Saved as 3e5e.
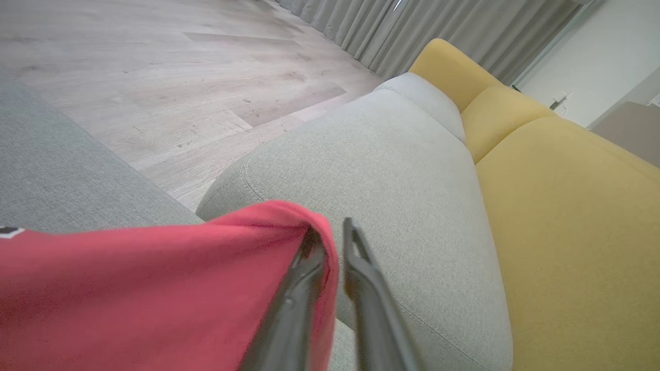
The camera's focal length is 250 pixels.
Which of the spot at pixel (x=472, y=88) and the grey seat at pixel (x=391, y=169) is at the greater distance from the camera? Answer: The spot at pixel (x=472, y=88).
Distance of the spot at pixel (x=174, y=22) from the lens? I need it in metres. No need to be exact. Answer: About 1.32 m.
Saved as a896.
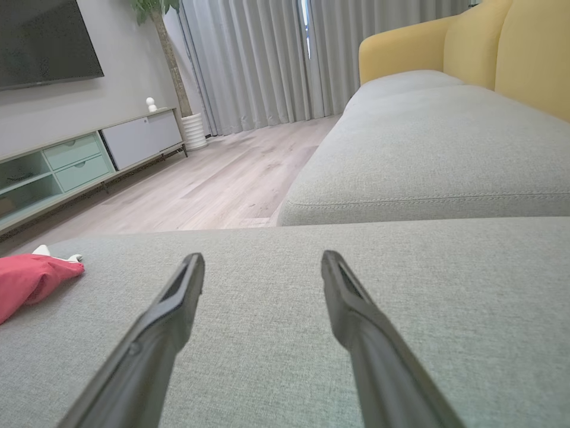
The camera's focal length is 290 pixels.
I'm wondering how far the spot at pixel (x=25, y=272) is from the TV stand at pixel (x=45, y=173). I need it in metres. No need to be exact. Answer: About 1.98 m.
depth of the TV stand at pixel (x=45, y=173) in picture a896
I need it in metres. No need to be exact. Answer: About 1.75 m.
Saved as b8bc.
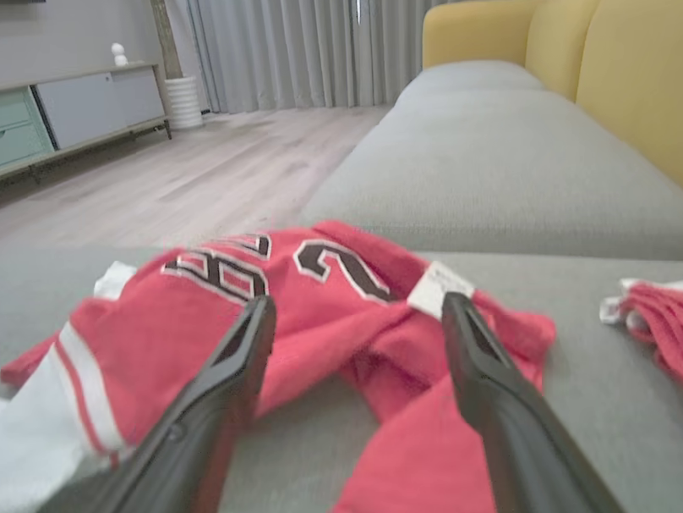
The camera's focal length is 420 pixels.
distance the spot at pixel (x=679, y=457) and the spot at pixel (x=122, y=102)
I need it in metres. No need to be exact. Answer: About 2.94 m.
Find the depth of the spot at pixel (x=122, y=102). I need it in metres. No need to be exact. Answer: About 2.53 m.
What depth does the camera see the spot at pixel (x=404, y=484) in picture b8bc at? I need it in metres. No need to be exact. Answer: About 0.15 m.
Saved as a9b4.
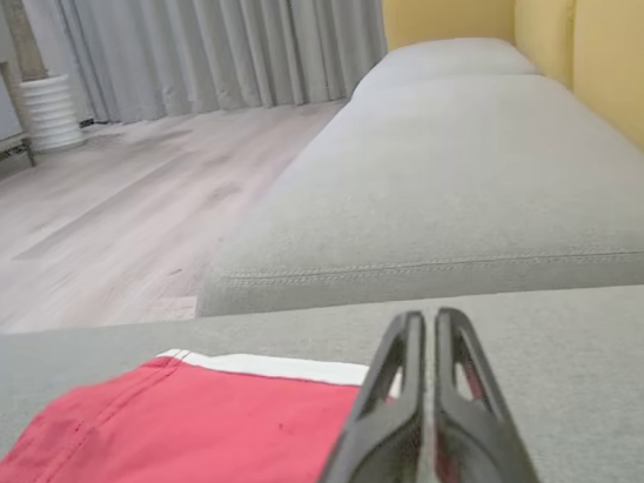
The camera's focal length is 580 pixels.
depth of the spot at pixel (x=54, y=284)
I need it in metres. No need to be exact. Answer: About 1.59 m.
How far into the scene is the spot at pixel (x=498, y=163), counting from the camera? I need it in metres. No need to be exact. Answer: About 0.71 m.
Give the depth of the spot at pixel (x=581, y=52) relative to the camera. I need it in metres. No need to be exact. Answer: About 1.33 m.
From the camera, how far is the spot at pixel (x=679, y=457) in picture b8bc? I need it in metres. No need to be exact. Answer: About 0.18 m.
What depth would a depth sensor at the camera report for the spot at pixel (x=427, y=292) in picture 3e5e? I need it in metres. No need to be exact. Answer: About 0.37 m.
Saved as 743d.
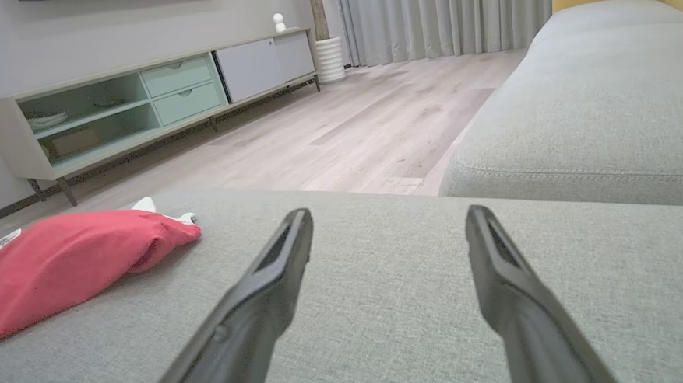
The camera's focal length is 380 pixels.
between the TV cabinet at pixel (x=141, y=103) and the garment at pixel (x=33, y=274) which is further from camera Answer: The TV cabinet.
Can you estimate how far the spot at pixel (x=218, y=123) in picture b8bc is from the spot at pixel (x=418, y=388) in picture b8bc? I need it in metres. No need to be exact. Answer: About 3.53 m.
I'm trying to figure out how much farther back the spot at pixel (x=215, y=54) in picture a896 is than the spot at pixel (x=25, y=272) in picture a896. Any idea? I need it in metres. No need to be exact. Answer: About 3.31 m.
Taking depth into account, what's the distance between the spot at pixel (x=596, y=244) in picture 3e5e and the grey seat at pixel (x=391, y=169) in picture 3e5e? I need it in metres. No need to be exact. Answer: About 0.40 m.
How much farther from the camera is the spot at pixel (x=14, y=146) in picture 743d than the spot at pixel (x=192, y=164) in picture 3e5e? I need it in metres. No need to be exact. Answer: 1.01 m.
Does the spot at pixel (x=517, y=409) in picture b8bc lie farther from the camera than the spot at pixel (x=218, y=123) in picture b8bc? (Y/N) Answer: N.
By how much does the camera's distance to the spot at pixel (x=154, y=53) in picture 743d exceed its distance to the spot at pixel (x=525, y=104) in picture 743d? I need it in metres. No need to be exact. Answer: About 1.79 m.
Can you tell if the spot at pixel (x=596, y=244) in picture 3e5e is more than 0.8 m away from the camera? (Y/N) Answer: N.
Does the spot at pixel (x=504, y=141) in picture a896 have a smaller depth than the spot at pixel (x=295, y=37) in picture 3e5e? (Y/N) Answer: Y.
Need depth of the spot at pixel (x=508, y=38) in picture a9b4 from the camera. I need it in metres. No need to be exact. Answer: About 2.52 m.
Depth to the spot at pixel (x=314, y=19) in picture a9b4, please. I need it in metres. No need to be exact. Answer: About 3.56 m.
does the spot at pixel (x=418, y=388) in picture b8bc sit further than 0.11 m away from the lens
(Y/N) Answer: Y.
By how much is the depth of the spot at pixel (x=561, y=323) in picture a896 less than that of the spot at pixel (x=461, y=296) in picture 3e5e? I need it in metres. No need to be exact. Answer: 0.23 m.
